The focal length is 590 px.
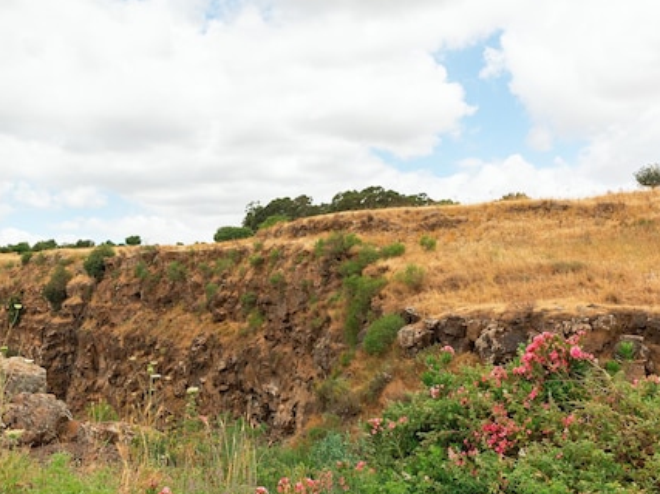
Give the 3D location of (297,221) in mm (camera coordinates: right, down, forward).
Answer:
(-1504, -1150, 26748)

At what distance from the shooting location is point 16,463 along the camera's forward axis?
16.7ft

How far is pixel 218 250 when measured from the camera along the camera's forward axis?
86.5ft

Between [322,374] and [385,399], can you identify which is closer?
[385,399]

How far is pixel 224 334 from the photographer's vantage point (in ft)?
73.6

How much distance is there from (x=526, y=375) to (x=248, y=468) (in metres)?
2.90

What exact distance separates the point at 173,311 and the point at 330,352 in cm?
1246

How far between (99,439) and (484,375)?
17.3 feet

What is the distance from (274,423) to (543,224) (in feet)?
37.4

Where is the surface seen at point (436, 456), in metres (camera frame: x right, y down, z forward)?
(0.93, 1.84, 5.26)

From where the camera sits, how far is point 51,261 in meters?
35.9

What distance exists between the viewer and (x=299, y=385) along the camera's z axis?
17.2 m

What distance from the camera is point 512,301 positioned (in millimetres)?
11495

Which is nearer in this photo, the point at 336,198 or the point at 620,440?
the point at 620,440

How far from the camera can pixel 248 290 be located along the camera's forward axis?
22752 millimetres

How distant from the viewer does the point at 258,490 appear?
3713mm

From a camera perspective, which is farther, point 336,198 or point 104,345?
point 336,198

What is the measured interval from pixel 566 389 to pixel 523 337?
4.30 meters

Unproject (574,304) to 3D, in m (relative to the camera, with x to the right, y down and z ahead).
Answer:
(4.06, 0.97, 10.24)

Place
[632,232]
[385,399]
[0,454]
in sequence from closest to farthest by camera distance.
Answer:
[0,454], [385,399], [632,232]

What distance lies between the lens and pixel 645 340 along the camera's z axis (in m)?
9.12

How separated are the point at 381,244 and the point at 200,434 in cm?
1424

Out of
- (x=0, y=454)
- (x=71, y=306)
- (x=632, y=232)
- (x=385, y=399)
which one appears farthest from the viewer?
(x=71, y=306)
